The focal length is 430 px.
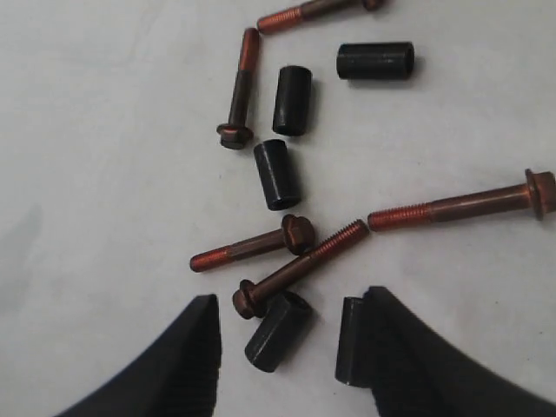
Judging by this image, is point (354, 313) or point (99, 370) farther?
point (99, 370)

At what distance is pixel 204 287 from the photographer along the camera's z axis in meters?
0.224

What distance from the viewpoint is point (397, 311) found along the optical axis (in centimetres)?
9.9

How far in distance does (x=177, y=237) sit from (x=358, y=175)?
107 millimetres

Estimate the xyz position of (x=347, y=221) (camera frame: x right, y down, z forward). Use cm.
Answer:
(3.0, 1.4, 19.6)

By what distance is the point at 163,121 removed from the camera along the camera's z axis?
259 mm

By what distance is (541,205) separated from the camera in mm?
156

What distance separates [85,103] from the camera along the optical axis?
0.295 metres

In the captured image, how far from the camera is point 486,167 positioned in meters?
0.175

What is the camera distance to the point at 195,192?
0.239m

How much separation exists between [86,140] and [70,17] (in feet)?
0.339

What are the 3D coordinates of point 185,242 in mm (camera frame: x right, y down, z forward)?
(-54, 29, 235)

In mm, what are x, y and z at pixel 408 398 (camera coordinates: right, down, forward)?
(23, 39, 80)

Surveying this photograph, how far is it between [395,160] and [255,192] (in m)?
0.072

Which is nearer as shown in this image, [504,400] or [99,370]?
[504,400]

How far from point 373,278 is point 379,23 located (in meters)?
0.120

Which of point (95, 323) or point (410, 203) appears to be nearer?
point (410, 203)

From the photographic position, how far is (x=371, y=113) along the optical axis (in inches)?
7.91

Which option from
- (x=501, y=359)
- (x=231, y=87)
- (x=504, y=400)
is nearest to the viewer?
(x=504, y=400)

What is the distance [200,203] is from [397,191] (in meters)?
0.107

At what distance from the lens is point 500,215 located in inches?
6.68

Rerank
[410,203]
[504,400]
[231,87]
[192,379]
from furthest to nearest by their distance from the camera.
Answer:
1. [231,87]
2. [410,203]
3. [192,379]
4. [504,400]

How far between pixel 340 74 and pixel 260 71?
0.053 meters
